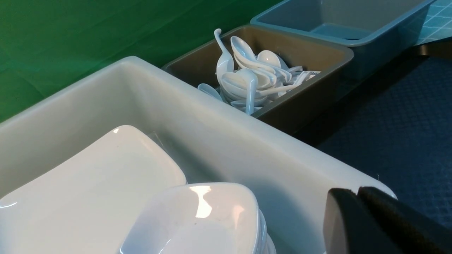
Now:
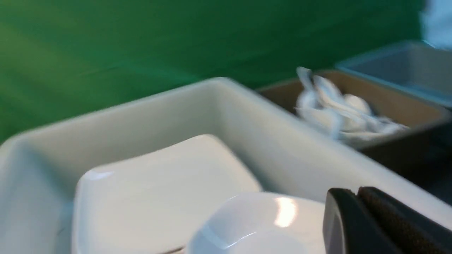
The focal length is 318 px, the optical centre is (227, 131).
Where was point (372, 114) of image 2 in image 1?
[284, 66]
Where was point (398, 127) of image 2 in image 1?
[309, 74]
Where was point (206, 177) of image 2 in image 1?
[131, 172]
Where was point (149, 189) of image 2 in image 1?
[72, 201]
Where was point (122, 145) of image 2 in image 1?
[35, 157]
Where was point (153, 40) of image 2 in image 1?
[34, 32]
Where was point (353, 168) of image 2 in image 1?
[262, 141]
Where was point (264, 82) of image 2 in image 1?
[180, 52]
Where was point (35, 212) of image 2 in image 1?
out of view
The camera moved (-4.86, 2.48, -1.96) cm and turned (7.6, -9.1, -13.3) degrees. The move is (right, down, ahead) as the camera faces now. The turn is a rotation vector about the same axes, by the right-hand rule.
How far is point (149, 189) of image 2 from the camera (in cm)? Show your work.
In image 1: (72, 201)
Lens distortion: small
Corrected for the turn = (72, 201) rotated by (-7.6, 9.1, 13.3) degrees = (111, 209)
Disparity in x = 111 − 149 = -38 px
Pixels from centre = 111 − 227 = -116 px
Depth = (focal length × move right − pixels from centre × move ahead) ÷ disparity = (318 × (-4.86) − (-116) × (-1.96)) ÷ (-38) = (-1545.48 − 227.36) ÷ (-38) = -1772.84 ÷ (-38) = 46.7 cm
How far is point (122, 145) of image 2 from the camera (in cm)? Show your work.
In image 1: (35, 157)
Lens distortion: small
Corrected for the turn = (35, 157) rotated by (-7.6, 9.1, 13.3) degrees = (91, 159)
Disparity in x = 91 − 122 = -31 px
Pixels from centre = 91 − 227 = -136 px
Depth = (focal length × move right − pixels from centre × move ahead) ÷ disparity = (318 × (-4.86) − (-136) × (-1.96)) ÷ (-31) = (-1545.48 − 266.56) ÷ (-31) = -1812.04 ÷ (-31) = 58.5 cm
